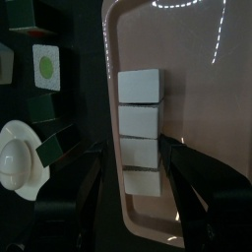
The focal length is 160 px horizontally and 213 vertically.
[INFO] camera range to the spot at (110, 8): 0.17 m
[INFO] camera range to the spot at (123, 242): 0.23 m
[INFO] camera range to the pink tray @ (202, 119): 0.16 m
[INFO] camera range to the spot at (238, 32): 0.14 m
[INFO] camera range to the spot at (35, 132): 0.26 m
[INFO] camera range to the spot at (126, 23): 0.17 m
